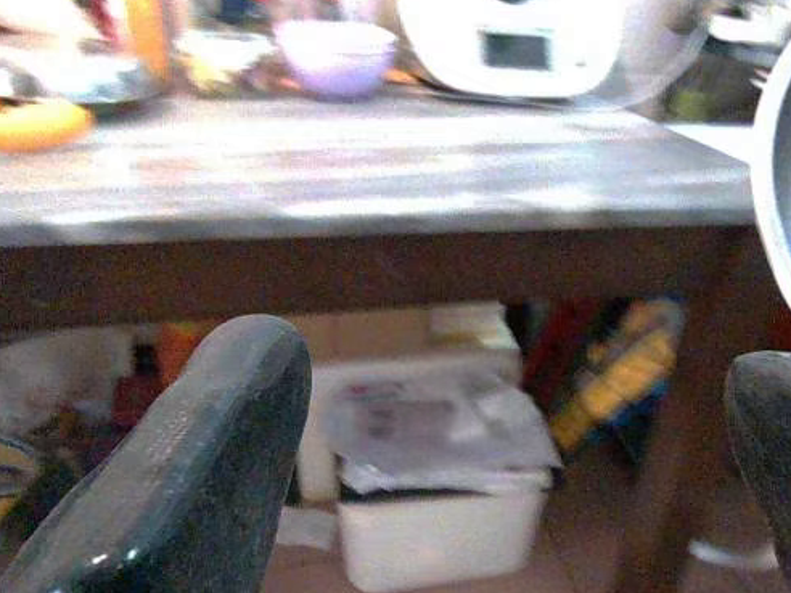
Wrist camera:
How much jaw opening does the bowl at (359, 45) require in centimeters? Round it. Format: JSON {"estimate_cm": 12}
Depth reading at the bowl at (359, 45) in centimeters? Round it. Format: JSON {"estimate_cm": 77}
